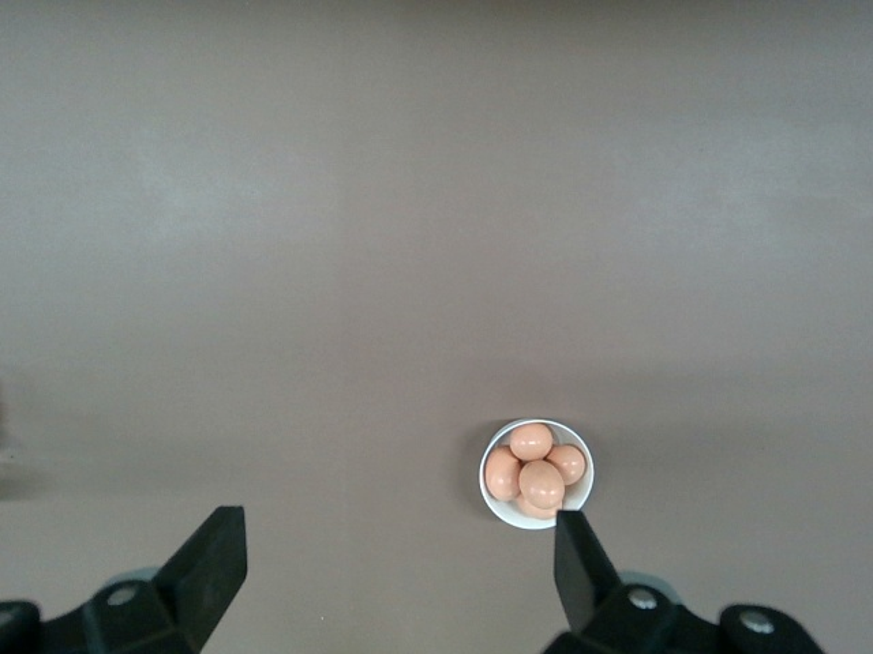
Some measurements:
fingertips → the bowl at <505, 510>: 0.416 m.
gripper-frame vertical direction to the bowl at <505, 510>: Down.
